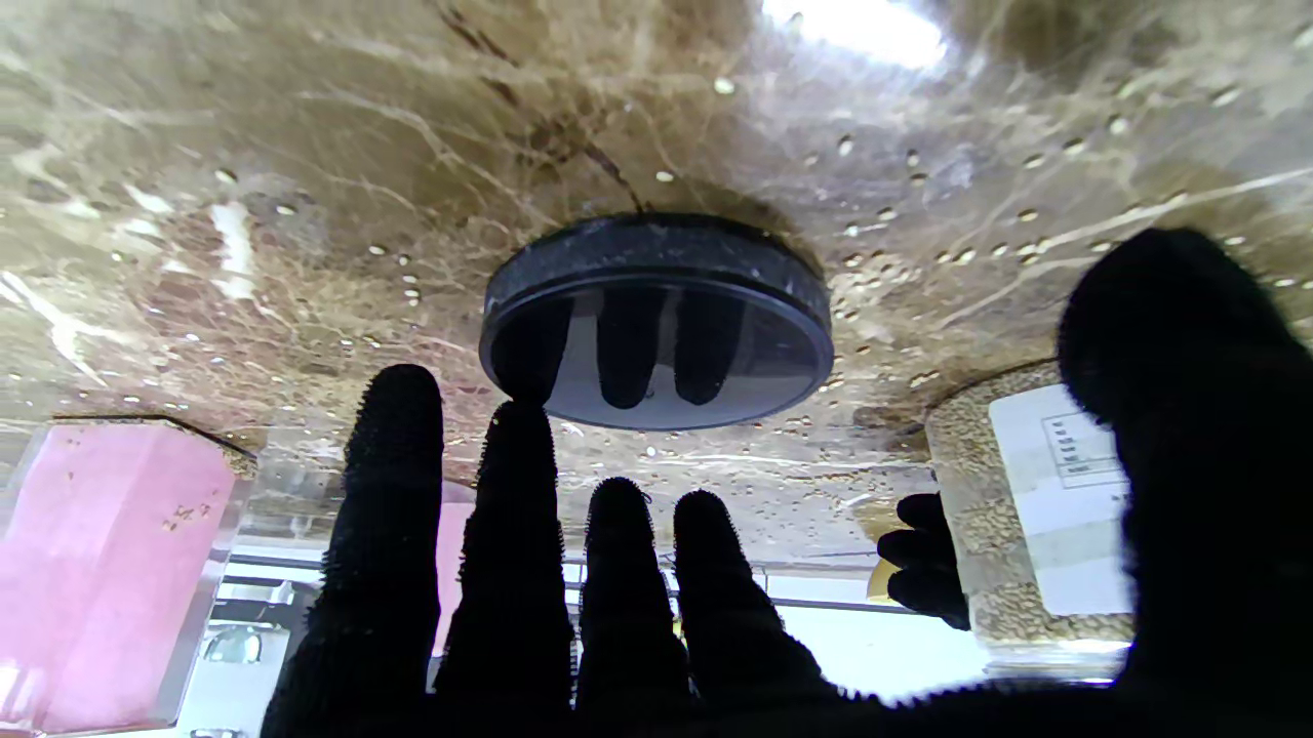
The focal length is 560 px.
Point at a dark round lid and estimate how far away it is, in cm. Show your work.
Location: (659, 311)
Opposite edges: (484, 321), (828, 321)
Size in the image = 828 − 484 = 344 px
True size ≈ 7.5 cm
Distance = focal length × true size / size in the image = 560 × 7.5 / 344 = 12.2 cm
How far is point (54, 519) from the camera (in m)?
0.194
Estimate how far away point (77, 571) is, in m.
0.189
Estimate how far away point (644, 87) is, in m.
0.086
